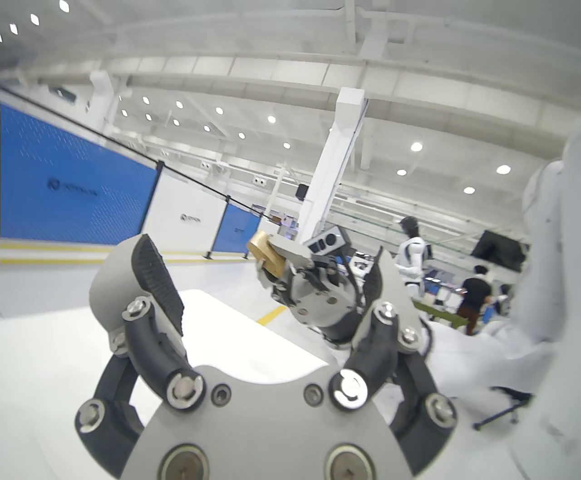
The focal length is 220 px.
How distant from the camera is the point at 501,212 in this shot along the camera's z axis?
592.3cm

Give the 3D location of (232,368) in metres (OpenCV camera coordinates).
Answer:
(-0.090, 0.265, 0.451)

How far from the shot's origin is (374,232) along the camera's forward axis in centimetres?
745.8

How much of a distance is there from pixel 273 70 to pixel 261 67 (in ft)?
1.14

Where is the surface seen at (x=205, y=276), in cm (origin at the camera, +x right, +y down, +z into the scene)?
(-93.1, 45.0, 292.5)

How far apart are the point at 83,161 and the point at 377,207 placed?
7.57 m

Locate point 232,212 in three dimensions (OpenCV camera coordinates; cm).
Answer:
(-79.1, -56.5, 407.6)

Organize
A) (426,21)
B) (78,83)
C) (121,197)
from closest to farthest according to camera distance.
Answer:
(121,197)
(426,21)
(78,83)

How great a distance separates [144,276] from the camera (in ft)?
0.35

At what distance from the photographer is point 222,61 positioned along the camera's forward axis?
5.25 meters

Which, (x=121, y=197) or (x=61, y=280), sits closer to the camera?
(x=61, y=280)

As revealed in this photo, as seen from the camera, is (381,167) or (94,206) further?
(381,167)

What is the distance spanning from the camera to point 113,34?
5.30 m

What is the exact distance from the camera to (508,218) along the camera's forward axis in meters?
5.86

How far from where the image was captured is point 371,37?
3.79 metres

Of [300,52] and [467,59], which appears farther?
[300,52]

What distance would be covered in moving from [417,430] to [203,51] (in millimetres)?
7453

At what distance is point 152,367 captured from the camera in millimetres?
77

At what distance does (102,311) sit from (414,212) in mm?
8208

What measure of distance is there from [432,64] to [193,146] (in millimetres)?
7379

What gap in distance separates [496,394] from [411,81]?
5.04 metres

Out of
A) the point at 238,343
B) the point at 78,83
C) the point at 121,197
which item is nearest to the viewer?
the point at 238,343

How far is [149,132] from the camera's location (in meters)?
7.87
